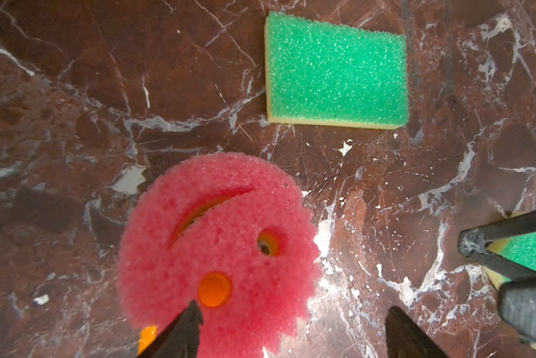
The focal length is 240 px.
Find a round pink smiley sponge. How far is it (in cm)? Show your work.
Position in the image: (217, 244)
Opposite edges: (140, 197), (296, 317)
Size in the image = sqrt((296 - 140)^2 + (317 - 197)^2) = 197 px
True size ≈ 9.6 cm
Distance = focal length * true size / size in the image = 240 * 9.6 / 197 = 11.7 cm
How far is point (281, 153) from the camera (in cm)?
18.7
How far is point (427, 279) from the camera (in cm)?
22.1
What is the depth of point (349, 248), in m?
0.200
